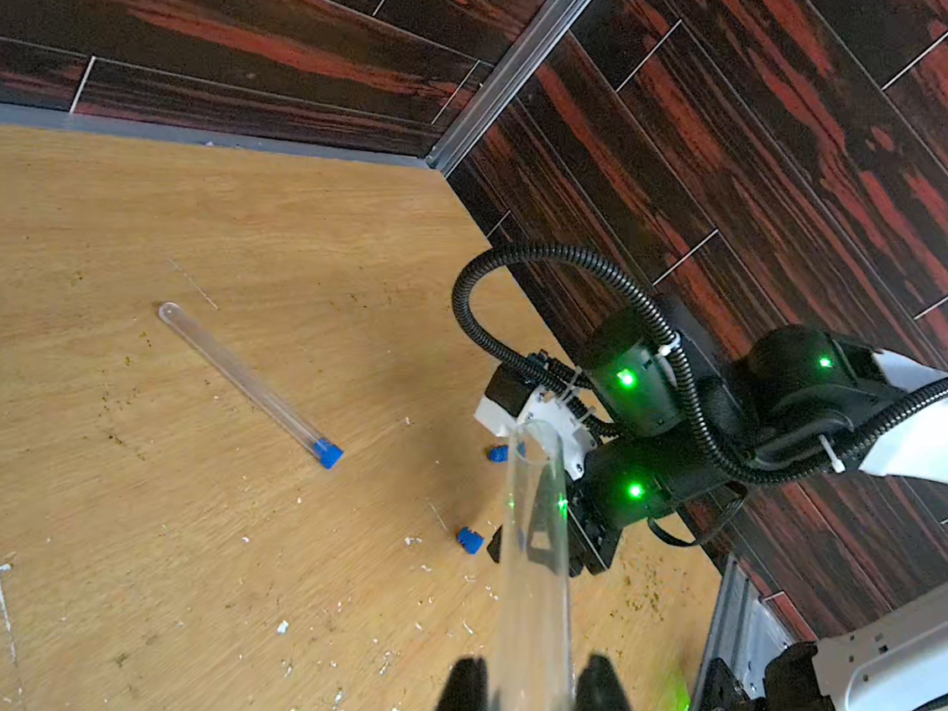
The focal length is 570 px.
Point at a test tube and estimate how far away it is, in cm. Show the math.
Pixel: (175, 315)
Edges: (162, 304), (337, 462)
Size in pixels = √((337 - 162)² + (462 - 304)²) = 236 px
Actual size ≈ 16.5 cm
Depth = focal length · actual size / size in pixels = 570 · 16.5 / 236 = 39.9 cm
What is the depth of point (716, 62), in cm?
70.3
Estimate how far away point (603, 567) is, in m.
0.385
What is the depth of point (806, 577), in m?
0.808
